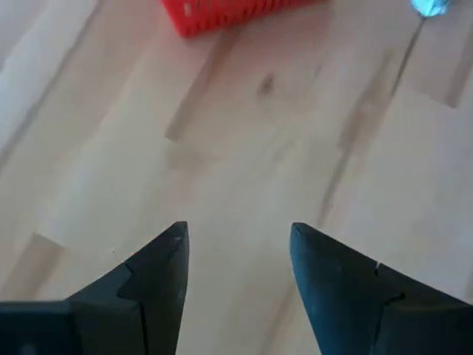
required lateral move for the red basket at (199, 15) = left
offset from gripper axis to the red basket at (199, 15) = left by 1.9 centimetres; up by 8.6 centimetres
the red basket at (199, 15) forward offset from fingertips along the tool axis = 13.6 centimetres
